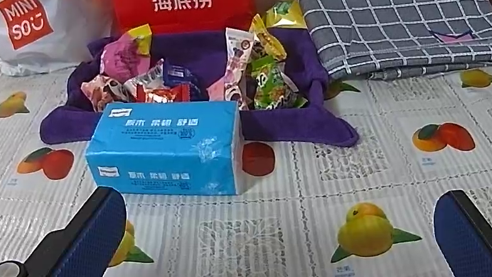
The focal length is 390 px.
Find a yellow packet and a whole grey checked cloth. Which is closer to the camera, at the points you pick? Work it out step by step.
Yellow packet: at (264, 37), depth ≈ 51.8 cm
Whole grey checked cloth: at (386, 20), depth ≈ 60.4 cm
Comparison: 51.8 < 60.4
Closer: yellow packet
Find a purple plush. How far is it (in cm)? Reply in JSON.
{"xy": [197, 51], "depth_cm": 60.2}
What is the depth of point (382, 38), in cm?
57.2
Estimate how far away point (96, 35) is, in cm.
59.0
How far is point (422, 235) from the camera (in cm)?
32.5
